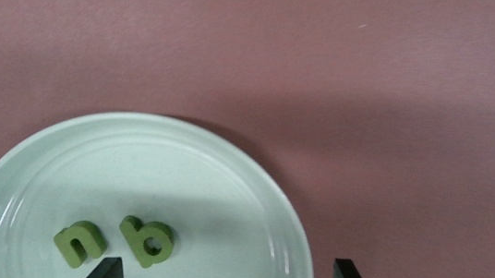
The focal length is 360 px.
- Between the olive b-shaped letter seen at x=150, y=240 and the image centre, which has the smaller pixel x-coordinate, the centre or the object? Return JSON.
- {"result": "the object"}
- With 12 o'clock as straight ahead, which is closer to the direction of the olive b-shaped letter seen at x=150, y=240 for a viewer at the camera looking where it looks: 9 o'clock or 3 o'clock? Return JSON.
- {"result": "9 o'clock"}
